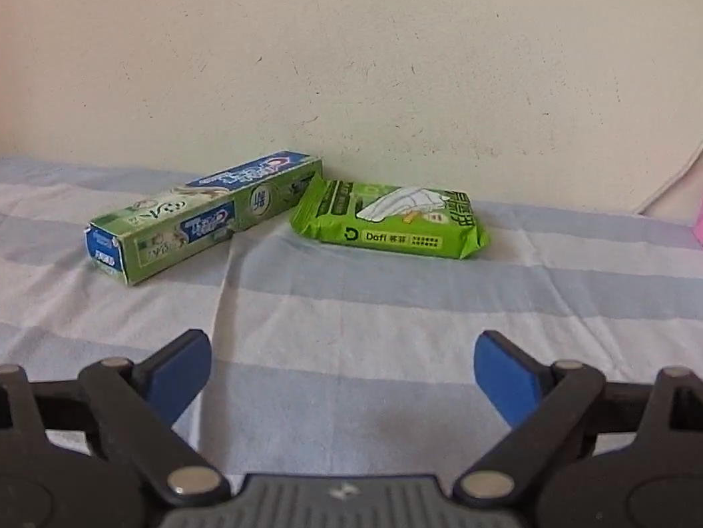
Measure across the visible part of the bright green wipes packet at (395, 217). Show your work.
Physical size: about 12.8 cm
Opposite edges: (298, 206), (482, 228)
Size in pixels = sqrt((482 - 298)^2 + (228 - 206)^2) = 185 px
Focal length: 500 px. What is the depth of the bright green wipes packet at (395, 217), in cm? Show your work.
Depth = focal length * physical size / size in pixels = 500 * 12.8 / 185 = 34.6 cm
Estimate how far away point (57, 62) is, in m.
0.39
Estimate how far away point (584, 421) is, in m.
0.08
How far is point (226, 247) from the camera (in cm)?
32.1
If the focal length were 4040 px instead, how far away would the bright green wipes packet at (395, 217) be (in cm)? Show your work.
Depth = focal length * physical size / size in pixels = 4040 * 12.8 / 185 = 279.5 cm
